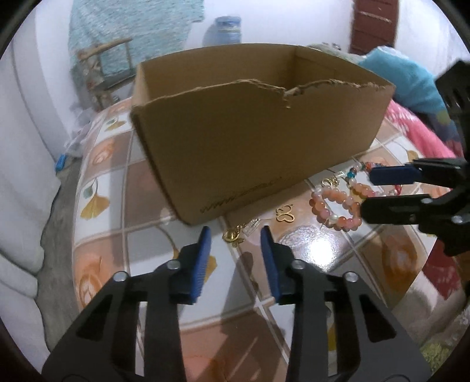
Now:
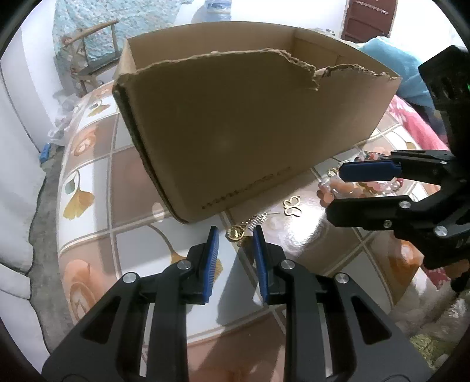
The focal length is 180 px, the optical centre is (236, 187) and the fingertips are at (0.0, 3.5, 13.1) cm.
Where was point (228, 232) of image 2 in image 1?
[225, 234]
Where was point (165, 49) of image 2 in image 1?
[174, 73]
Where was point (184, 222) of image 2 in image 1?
[187, 224]
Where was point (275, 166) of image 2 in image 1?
[268, 176]
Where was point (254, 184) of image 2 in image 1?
[248, 191]
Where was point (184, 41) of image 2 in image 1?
[190, 65]
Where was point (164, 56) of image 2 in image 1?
[174, 79]
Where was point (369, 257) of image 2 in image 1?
[361, 262]
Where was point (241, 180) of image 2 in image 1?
[234, 187]
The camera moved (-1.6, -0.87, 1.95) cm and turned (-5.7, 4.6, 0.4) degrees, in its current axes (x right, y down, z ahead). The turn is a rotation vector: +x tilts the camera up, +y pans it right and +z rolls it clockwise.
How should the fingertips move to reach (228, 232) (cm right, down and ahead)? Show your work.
Match in image 1: (225, 234)
Lens distortion: small
Corrected for the turn = (225, 234) rotated by (5.7, -4.6, -0.4) degrees = (211, 216)
Disparity in x = 211 - 228 = -17 px
Pixels from centre = 211 - 236 = -25 px
Depth = (focal length * move right - pixels from centre * move ahead) / disparity = (180 * (-1.6) - (-25) * 1.95) / (-17) = (-288 - (-48.75)) / (-17) = -239.25 / (-17) = 14.1 cm
Right of the camera = (x - centre x) * depth / focal length = (228 - 236) * 14.1 / 180 = -0.6 cm
Down from the camera = (y - centre y) * depth / focal length = (232 - 187) * 14.1 / 180 = 3.5 cm
From the fingertips = (right, down, depth) - fingertips = (-0.6, 3.5, 14.1) - (0.0, 3.5, 13.1) = (-0.6, 0.0, 1.0) cm
Between the fingers? maybe
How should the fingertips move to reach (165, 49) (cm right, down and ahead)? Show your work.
Match in image 1: (174, 73)
Lens distortion: too large to triangulate
Depth by eye: about 18.2 cm
Right of the camera: about -9.9 cm
Down from the camera: about -19.1 cm
From the fingertips = (right, down, depth) - fingertips = (-9.9, -19.1, 18.2) - (0.0, 3.5, 13.1) = (-9.9, -22.6, 5.1) cm
Between the fingers? no
